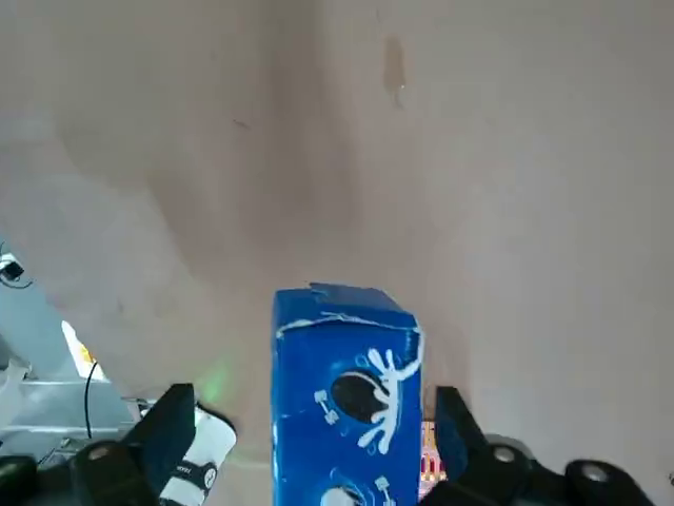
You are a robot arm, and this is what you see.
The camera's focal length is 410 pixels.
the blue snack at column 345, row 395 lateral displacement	1.1 centimeters right
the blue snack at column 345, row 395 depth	14.8 centimeters
